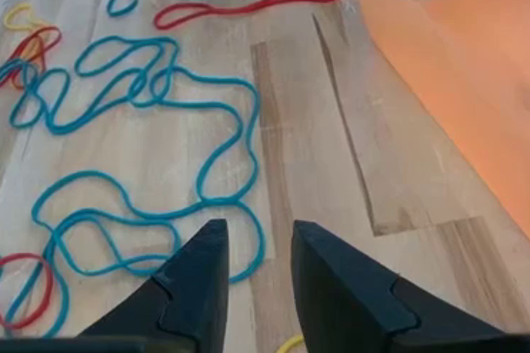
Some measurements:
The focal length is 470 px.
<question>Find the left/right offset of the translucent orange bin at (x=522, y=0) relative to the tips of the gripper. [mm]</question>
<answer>Right: 151 mm.</answer>
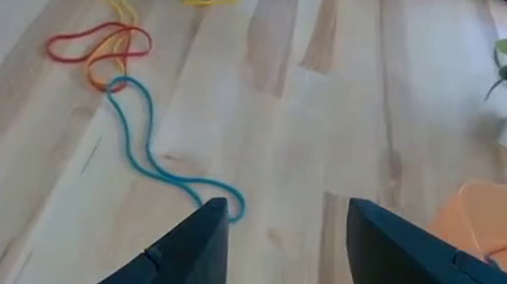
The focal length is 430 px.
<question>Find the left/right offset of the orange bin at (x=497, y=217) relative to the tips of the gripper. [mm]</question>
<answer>Right: 167 mm.</answer>
